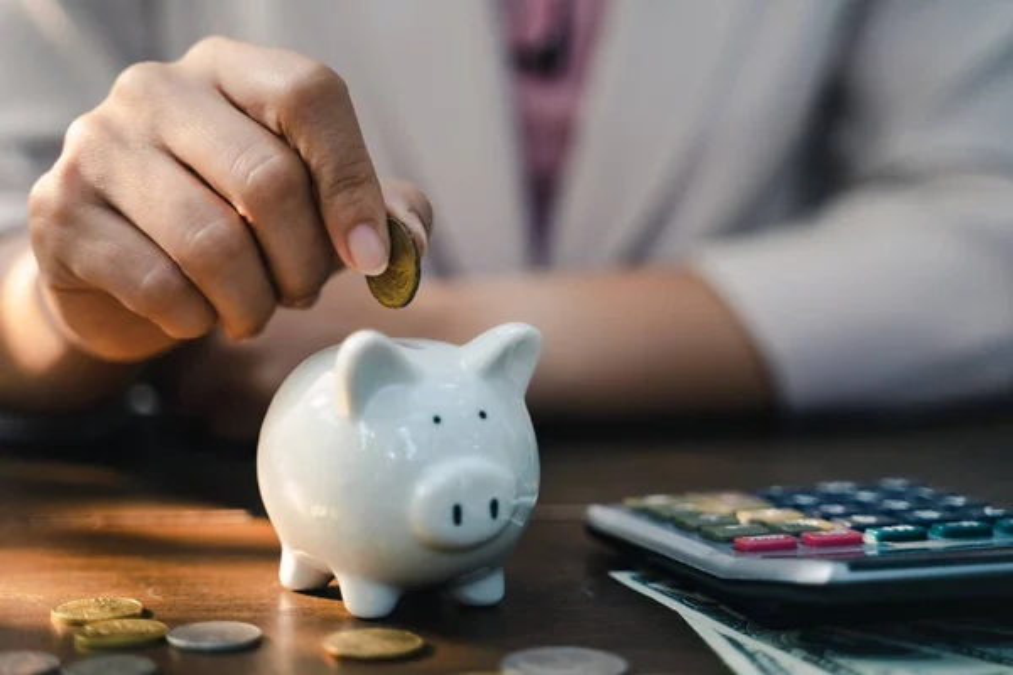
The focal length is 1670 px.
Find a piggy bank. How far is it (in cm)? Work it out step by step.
Position in the image: (402, 466)
Edge pixels: (281, 571), (541, 345)
Size in pixels = √((541 - 281)² + (571 - 345)²) = 344 px
Actual size ≈ 8.9 cm
Depth = focal length × actual size / size in pixels = 1670 × 8.9 / 344 = 43.2 cm
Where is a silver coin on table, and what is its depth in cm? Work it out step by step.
Position in the image: (215, 637)
Edge pixels: (166, 638), (262, 635)
Size in pixels = √((262 - 166)² + (638 - 635)²) = 96 px
Actual size ≈ 2.3 cm
Depth = focal length × actual size / size in pixels = 1670 × 2.3 / 96 = 40.0 cm
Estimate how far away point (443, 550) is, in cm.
42.5
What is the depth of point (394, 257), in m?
0.482
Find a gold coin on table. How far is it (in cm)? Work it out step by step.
Position in the image: (373, 643)
Edge pixels: (325, 643), (424, 643)
Size in pixels = 424 - 325 = 99 px
Actual size ≈ 2.4 cm
Depth = focal length × actual size / size in pixels = 1670 × 2.4 / 99 = 40.5 cm
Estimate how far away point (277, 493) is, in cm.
44.0
